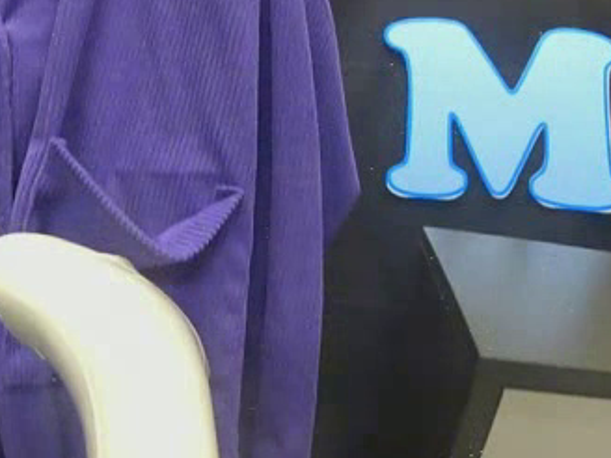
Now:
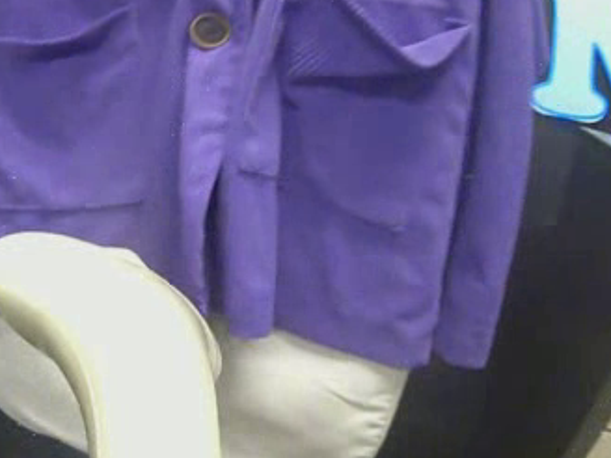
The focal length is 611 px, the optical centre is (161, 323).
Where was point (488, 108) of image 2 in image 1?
[271, 279]
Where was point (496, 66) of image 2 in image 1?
[277, 229]
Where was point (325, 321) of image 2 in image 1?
out of view
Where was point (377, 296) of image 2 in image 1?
out of view
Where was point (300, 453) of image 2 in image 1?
out of view
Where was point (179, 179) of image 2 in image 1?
out of view
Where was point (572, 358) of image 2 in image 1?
out of view
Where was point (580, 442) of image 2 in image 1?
out of view
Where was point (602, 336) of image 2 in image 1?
out of view
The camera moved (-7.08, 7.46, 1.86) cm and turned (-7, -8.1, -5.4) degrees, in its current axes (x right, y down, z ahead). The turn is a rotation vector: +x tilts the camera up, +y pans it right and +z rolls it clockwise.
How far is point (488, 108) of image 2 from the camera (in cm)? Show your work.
Match in image 1: (271, 279)
Lens distortion: too large to triangulate
Depth by eye ≈ 27.5 cm
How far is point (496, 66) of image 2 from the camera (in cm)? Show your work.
Match in image 1: (277, 229)
Lens distortion: too large to triangulate
Depth by eye ≈ 26.5 cm
